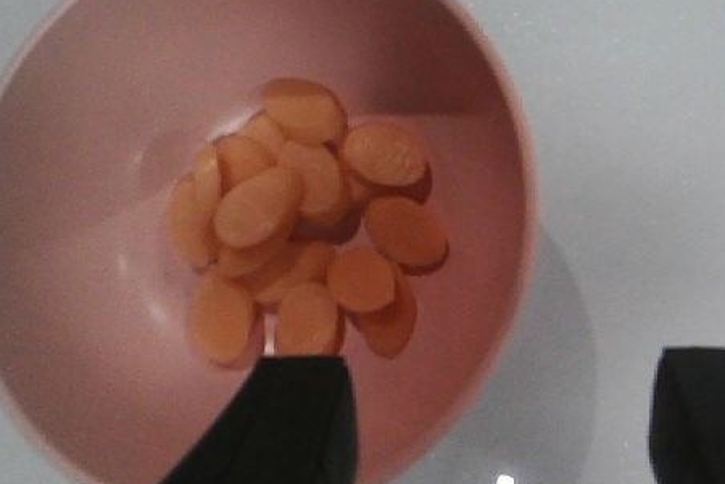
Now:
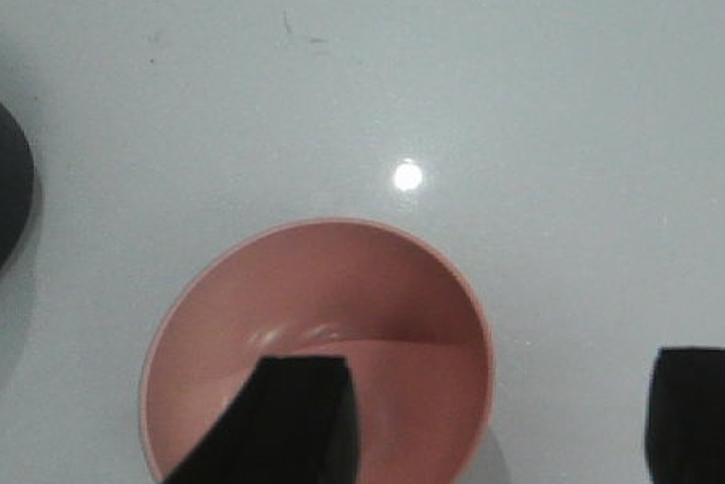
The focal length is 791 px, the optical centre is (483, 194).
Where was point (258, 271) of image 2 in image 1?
[107, 31]
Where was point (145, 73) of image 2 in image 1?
out of view
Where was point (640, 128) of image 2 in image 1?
out of view
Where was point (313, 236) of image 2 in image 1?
out of view
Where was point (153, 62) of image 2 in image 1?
out of view
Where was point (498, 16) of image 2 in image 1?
out of view
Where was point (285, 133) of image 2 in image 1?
out of view
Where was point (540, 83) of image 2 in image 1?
out of view
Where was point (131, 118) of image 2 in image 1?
out of view
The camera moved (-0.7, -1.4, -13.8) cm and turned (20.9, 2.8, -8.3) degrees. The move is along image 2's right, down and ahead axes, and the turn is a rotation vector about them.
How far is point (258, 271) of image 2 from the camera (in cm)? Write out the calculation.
In image 1: (107, 31)
Lens distortion: small
Without the rotation = (107, 31) rotated by (-20.9, -2.8, 8.3) degrees = (73, 266)
Parallax in x = 73 - 258 = -185 px
Pixels from centre = 73 - 483 = -410 px
Depth = (focal length * move right - pixels from centre * move ahead) / parallax = (791 * (-0.7) - (-410) * (-13.8)) / (-185) = (-553.7 - 5658) / (-185) = -6211.7 / (-185) = 33.6 cm
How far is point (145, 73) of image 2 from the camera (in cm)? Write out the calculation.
In image 1: out of view, so can't triangulate
Estimated depth: about 45.7 cm
